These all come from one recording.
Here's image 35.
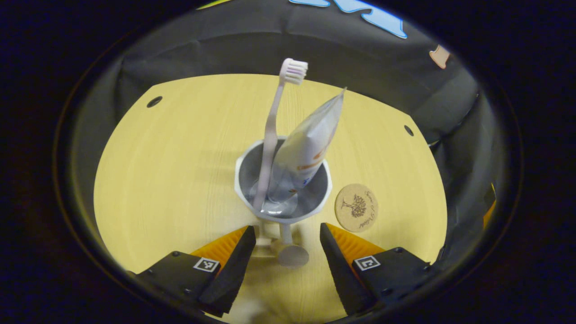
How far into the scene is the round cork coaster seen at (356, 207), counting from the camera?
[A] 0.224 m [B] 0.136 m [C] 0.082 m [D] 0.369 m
A

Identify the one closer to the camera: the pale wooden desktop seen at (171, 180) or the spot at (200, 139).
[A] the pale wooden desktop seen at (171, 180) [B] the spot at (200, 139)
A

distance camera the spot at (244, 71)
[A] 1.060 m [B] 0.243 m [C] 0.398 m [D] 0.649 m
C

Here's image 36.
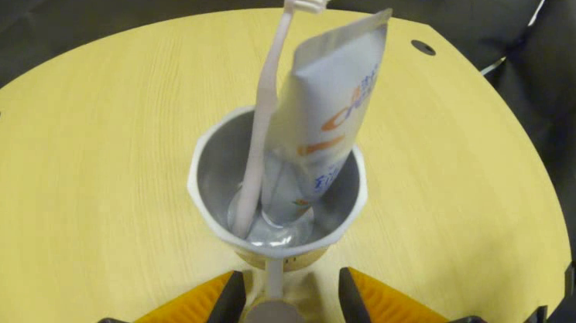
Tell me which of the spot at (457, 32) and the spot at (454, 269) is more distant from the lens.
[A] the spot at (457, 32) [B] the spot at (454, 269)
A

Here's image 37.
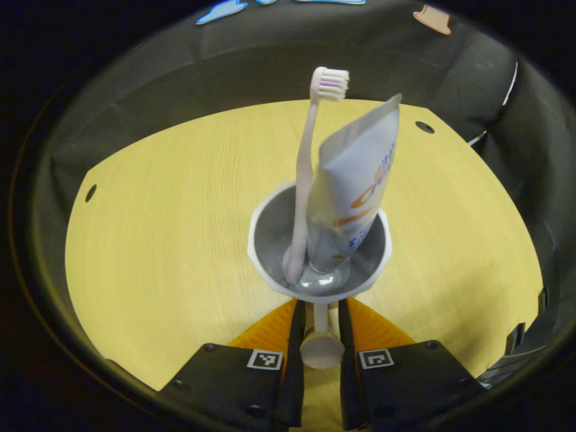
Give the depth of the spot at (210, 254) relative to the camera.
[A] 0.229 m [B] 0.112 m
A

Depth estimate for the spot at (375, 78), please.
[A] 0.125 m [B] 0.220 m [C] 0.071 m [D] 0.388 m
D

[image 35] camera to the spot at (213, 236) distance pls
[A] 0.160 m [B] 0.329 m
A

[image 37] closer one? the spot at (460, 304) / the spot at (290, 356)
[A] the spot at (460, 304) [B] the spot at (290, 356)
B

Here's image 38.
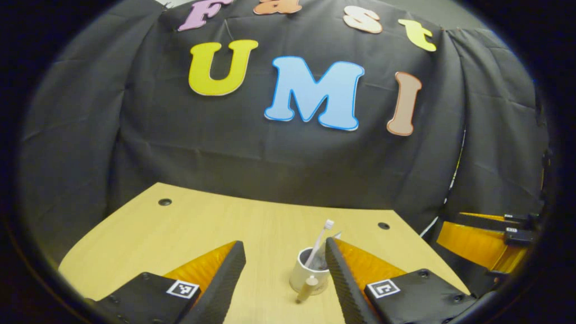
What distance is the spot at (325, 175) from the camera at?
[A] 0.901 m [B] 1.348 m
A

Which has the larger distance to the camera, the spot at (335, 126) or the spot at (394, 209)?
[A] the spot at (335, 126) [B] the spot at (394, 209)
B

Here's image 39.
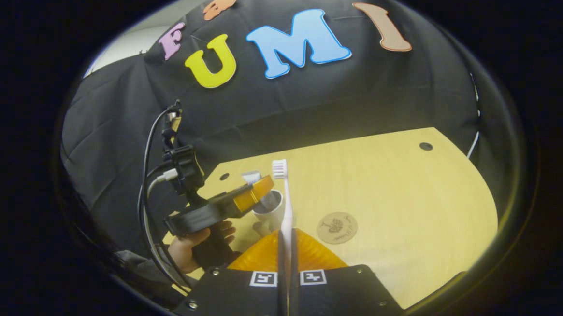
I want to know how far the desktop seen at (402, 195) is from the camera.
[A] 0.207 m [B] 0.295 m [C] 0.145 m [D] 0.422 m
B

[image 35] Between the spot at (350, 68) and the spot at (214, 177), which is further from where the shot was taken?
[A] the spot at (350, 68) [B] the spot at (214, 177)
A

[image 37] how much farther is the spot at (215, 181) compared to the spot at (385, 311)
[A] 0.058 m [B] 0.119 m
B

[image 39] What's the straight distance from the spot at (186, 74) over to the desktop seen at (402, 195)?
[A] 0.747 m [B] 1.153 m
B

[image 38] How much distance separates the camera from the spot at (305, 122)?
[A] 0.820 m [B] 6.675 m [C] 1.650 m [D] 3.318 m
A

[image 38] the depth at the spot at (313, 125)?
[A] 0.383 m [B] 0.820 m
B

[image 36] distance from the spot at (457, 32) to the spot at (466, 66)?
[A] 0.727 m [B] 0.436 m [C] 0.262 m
C

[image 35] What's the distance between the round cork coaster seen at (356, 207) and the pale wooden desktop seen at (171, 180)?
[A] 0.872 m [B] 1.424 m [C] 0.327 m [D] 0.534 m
C

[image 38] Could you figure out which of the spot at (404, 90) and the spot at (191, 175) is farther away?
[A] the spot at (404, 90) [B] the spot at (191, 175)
B

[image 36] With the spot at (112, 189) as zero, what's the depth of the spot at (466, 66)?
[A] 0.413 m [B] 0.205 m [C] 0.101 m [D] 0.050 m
B

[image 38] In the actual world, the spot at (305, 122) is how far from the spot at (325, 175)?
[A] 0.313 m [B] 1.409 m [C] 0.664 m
A

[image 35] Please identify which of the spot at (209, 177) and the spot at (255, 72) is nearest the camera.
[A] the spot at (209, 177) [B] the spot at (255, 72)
A

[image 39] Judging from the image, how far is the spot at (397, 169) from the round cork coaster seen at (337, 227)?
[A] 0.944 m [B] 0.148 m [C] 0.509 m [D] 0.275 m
D

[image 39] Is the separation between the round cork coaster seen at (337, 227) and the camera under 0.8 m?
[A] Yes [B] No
A

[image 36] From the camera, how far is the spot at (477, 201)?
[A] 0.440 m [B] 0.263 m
B

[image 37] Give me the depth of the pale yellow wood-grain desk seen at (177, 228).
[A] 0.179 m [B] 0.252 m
B

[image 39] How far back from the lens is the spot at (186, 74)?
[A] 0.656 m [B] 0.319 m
A

